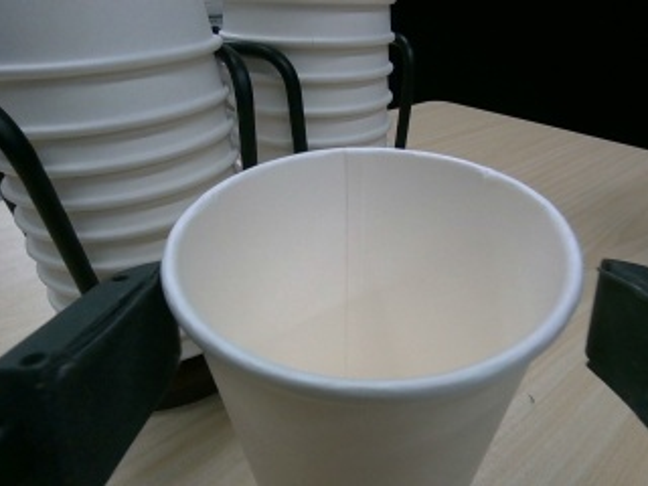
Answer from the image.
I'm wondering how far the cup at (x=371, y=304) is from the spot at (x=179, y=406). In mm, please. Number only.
97
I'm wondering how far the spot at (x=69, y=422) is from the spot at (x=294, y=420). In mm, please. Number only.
32
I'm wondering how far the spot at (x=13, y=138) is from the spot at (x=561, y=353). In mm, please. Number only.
227
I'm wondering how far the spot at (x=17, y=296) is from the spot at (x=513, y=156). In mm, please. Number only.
426
